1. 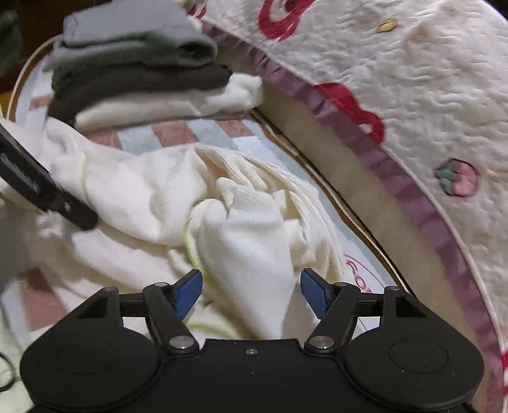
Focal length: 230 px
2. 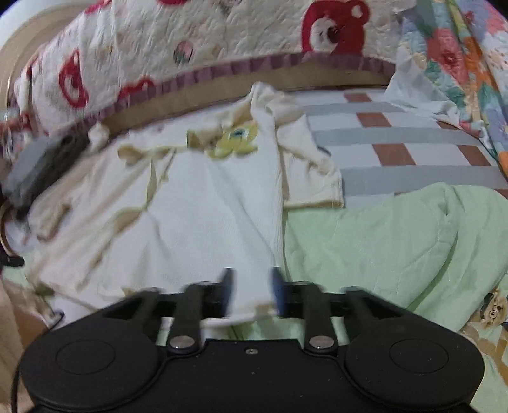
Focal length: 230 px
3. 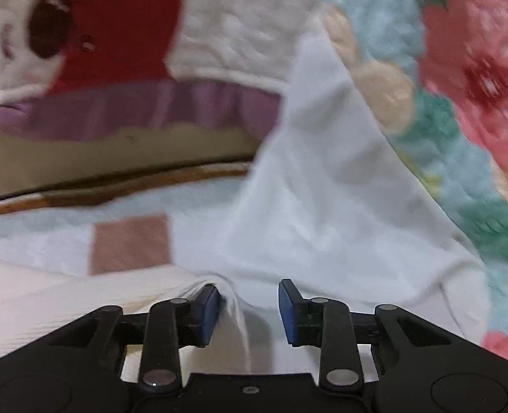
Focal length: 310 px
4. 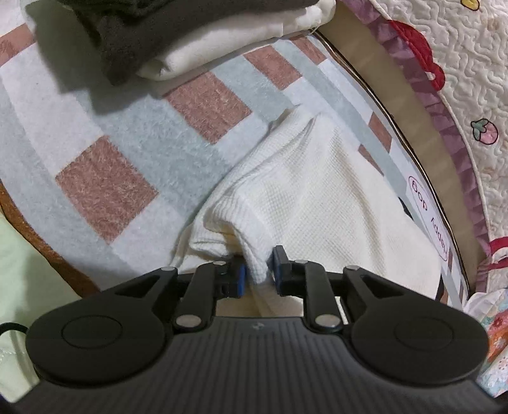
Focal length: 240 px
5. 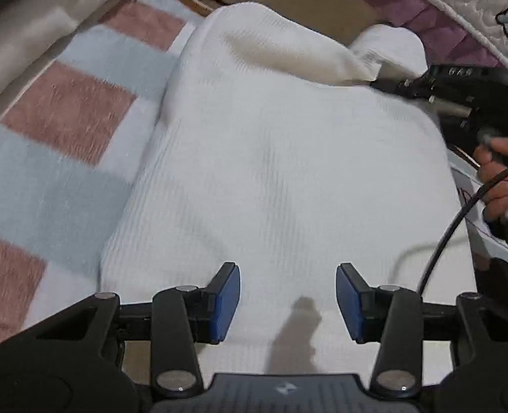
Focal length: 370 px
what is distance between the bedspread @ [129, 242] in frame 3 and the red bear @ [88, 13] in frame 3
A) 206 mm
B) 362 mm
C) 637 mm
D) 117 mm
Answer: A
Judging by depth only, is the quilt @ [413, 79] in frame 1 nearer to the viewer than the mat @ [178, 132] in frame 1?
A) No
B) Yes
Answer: B
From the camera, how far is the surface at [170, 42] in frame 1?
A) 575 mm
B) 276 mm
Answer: B
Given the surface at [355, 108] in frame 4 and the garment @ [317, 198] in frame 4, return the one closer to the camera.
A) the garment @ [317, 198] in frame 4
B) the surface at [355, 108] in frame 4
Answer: A
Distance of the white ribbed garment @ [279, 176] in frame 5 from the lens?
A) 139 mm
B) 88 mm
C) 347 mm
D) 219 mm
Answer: D
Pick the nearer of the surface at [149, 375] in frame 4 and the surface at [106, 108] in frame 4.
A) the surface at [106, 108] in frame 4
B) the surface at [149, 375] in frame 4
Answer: B
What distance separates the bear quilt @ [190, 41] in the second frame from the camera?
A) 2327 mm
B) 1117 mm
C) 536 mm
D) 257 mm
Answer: C
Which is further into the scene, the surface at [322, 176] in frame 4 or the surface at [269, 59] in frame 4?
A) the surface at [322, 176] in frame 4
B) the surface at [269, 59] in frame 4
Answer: B
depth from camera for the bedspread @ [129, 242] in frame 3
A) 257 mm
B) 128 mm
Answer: A
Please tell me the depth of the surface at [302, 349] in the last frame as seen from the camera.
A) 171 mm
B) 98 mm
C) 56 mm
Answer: A
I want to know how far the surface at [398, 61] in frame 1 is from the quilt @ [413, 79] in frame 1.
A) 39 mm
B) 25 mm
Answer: A
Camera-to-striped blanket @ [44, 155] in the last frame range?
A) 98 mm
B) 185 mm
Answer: B
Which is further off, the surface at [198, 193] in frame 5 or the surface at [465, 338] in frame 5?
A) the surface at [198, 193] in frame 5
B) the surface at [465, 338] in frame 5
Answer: A
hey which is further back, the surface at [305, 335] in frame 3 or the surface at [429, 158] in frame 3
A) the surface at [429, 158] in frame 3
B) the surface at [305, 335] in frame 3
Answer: A
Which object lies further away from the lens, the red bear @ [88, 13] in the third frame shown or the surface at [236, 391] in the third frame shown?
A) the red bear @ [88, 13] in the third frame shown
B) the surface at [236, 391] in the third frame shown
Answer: A
